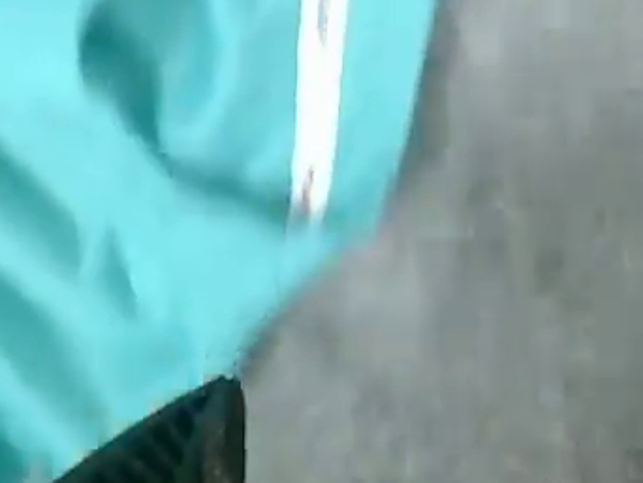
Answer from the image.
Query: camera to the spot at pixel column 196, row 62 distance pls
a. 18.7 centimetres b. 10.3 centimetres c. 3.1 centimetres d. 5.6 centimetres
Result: a
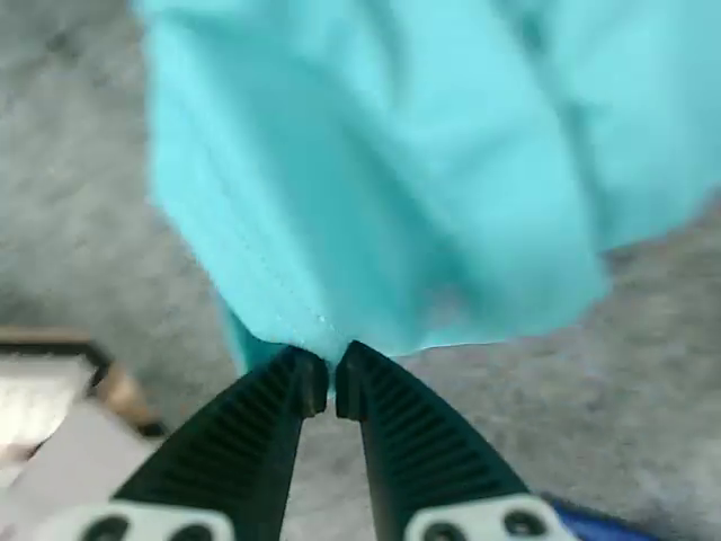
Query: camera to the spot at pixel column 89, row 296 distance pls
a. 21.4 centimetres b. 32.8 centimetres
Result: a
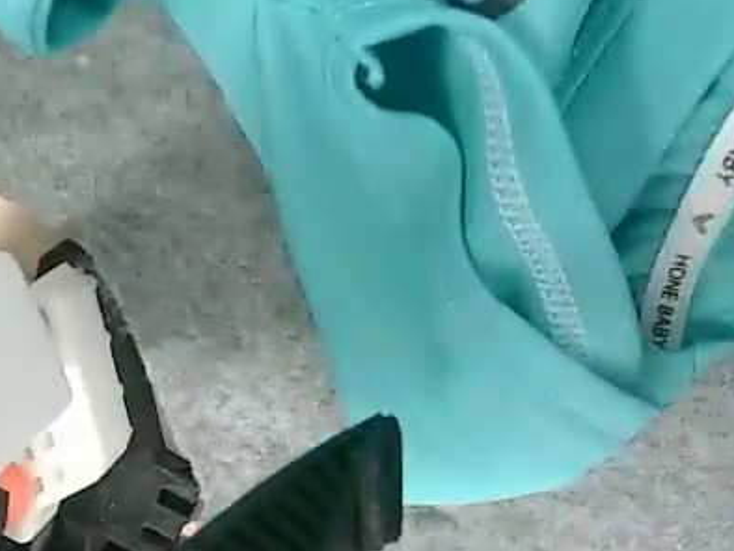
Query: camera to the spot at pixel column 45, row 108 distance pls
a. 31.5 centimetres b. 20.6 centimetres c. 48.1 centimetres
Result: b
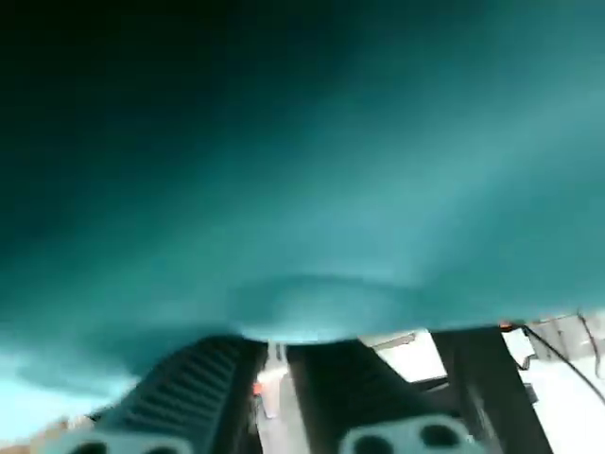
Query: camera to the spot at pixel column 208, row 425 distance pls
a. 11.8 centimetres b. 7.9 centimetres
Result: b
